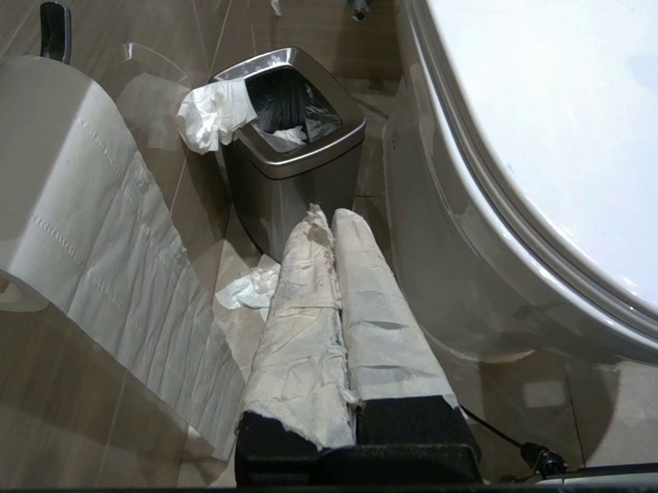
Prompt: Range to pixel x=146, y=276, in m? Roughly is fine. Leave out the unit.
Response: 0.27

Prompt: Range to the toilet paper roll at x=5, y=185, in m? Roughly is fine. Leave out the unit.
Response: 0.16

Prompt: Range to pixel x=144, y=155, in m? Roughly is fine. Leave out the unit.
Response: 0.48

